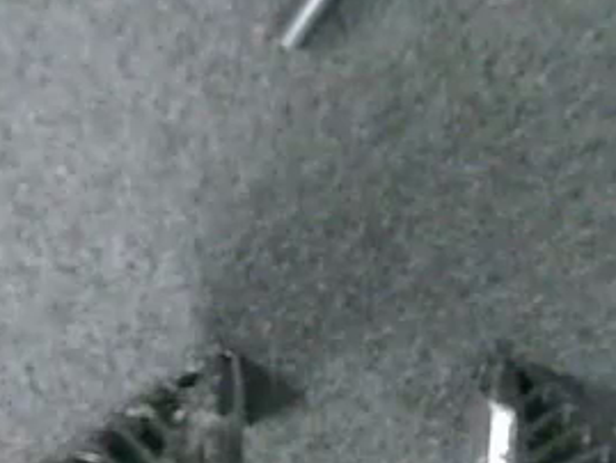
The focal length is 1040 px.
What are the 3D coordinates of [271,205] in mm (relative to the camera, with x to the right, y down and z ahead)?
(-4, -3, 114)

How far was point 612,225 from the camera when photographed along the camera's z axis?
0.372ft

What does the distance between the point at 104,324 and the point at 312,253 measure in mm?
26

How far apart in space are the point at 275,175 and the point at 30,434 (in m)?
0.045

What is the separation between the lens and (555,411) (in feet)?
0.362

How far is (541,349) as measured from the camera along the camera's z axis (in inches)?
4.71

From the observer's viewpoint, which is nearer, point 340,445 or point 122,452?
point 122,452

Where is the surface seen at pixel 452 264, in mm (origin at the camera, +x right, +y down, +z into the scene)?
(16, 4, 116)

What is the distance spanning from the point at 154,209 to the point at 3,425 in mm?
35

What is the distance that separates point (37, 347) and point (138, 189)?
0.94 inches

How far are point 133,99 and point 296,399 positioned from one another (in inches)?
1.58

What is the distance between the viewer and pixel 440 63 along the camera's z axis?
10.7 centimetres

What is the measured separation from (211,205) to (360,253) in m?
0.017

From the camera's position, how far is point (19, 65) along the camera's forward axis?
10.8 cm

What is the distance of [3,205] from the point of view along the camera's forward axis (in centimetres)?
11.5

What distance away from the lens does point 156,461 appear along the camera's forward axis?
3.98 inches

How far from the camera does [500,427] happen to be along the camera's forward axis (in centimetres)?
11.1

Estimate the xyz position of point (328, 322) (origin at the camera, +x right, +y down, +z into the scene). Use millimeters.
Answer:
(2, 10, 119)

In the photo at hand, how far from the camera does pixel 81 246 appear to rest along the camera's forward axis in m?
0.116
